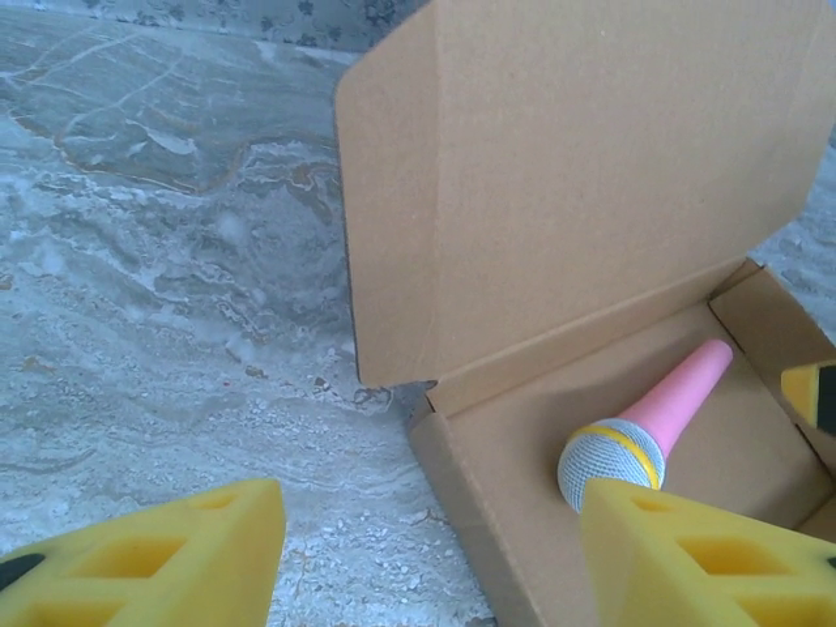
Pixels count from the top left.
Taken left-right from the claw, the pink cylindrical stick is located 14 cm to the right.
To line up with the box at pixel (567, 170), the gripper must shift right.
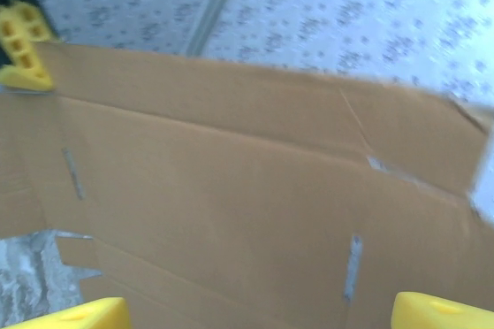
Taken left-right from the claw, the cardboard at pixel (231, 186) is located 2 cm to the left.
